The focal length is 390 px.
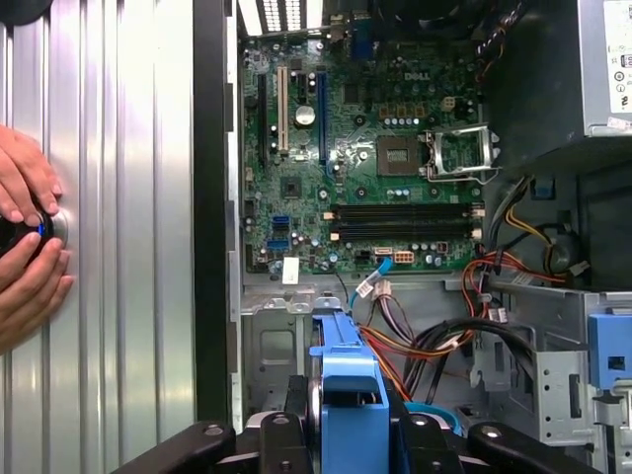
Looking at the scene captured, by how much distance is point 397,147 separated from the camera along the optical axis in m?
0.401

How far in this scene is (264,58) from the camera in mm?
404

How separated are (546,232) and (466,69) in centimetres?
19.2

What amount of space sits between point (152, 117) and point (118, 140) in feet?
0.145

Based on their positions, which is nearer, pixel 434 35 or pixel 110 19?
pixel 434 35

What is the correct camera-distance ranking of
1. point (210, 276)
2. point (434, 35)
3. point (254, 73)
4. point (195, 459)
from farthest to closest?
point (254, 73), point (434, 35), point (210, 276), point (195, 459)

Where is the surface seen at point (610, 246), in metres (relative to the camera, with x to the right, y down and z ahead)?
(0.280, 0.004, 0.367)

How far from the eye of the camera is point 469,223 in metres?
0.392

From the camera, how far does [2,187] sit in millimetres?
357

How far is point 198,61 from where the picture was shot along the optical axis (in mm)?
244

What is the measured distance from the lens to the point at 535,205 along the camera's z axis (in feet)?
1.353

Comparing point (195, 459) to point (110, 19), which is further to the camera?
point (110, 19)

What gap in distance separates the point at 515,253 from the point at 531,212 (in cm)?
4.7

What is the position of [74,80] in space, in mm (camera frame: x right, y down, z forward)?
(-262, -175, 419)

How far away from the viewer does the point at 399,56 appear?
0.407 metres

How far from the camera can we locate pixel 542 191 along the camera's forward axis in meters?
0.413

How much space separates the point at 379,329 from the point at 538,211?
0.211 m

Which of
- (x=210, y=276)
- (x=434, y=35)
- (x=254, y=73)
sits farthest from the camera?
(x=254, y=73)

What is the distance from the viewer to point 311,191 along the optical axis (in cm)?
40.0

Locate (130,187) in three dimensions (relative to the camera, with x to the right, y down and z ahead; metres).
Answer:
(-0.199, -0.059, 0.418)

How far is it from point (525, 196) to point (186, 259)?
0.368 meters

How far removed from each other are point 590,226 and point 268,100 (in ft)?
1.163

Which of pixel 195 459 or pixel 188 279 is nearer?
pixel 195 459
